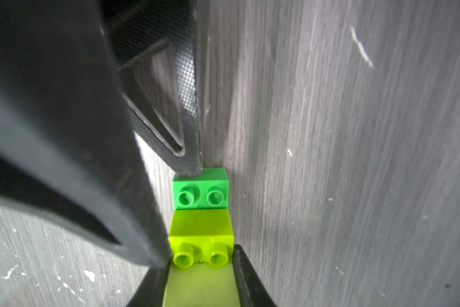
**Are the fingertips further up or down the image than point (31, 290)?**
up

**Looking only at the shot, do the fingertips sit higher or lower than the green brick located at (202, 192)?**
lower

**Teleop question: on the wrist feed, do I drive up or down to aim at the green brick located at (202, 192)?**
up

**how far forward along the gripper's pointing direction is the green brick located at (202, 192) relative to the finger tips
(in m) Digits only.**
0.015

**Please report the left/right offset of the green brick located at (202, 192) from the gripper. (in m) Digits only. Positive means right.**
-0.004

